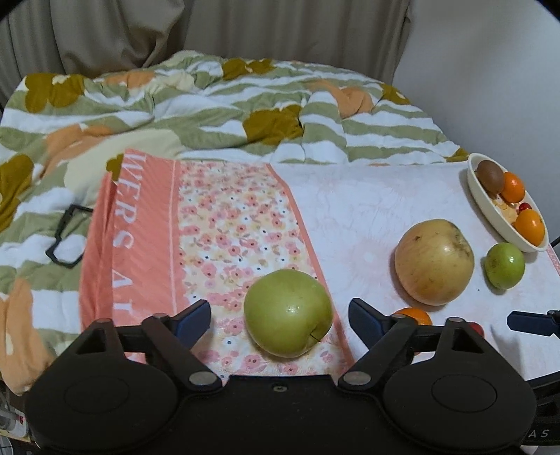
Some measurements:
In the real world, how wide is the apple @ x=288, y=312? A rough figure will do. Reply in plain English. -> The real width of the apple @ x=288, y=312 is roughly 52 mm.
How distant is the bowl @ x=497, y=214 from the apple @ x=288, y=312? A rough figure will do. Reply in plain English. -> The bowl @ x=497, y=214 lies at a distance from the apple @ x=288, y=312 of about 306 mm.
Please report the distance between the lens and the bowl @ x=497, y=214. A rough figure will do. Reply in plain English. -> The camera is separated from the bowl @ x=497, y=214 by 248 mm.
From where this photo was taken, how far away is the apple @ x=288, y=312? A rough figure will do. Reply in plain English. -> The distance from the camera to the apple @ x=288, y=312 is 137 mm.
